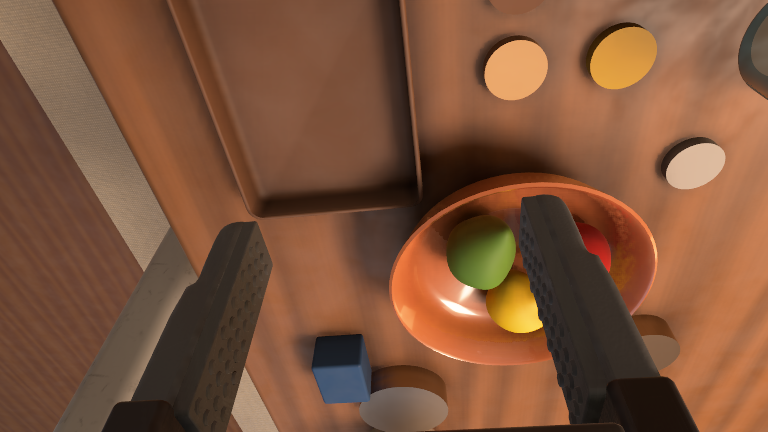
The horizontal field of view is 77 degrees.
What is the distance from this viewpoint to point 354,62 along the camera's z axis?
0.926 ft

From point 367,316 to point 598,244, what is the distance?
0.207m

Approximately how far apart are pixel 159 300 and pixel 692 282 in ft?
1.865

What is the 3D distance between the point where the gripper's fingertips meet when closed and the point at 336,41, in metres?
0.180

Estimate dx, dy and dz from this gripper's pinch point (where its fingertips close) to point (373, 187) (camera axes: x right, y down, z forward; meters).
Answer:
(-0.009, -0.024, 0.206)

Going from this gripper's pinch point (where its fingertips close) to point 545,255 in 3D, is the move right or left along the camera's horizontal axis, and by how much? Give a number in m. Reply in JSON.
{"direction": "right", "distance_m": 0.034}

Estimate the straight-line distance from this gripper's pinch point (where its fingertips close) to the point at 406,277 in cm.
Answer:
23.0

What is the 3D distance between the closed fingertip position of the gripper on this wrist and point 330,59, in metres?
0.182

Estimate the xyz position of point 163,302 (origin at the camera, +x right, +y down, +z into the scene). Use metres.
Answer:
(-0.270, 0.106, 0.588)

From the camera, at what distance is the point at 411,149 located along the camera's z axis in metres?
0.317

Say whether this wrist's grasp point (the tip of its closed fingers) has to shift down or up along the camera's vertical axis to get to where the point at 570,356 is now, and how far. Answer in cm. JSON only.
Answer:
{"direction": "down", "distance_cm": 2.2}

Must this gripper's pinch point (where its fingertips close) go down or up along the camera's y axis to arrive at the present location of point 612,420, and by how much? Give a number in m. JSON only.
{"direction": "down", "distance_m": 0.029}

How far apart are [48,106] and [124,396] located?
35.07 inches

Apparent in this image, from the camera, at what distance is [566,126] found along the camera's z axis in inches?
12.16

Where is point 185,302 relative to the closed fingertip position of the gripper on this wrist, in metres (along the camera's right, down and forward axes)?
(-0.045, 0.015, -0.024)

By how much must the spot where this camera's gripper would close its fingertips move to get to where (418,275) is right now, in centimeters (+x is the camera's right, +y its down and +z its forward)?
(2.5, 4.1, 23.9)

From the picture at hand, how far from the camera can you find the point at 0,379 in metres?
1.813

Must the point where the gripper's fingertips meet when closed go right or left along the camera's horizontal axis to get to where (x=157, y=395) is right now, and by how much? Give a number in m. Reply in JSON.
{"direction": "left", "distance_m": 0.043}

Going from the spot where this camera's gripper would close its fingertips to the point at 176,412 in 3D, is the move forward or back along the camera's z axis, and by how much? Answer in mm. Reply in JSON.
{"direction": "back", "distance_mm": 44}

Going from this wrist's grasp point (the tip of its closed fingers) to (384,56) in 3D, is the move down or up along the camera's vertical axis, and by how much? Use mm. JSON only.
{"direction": "up", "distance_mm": 97}
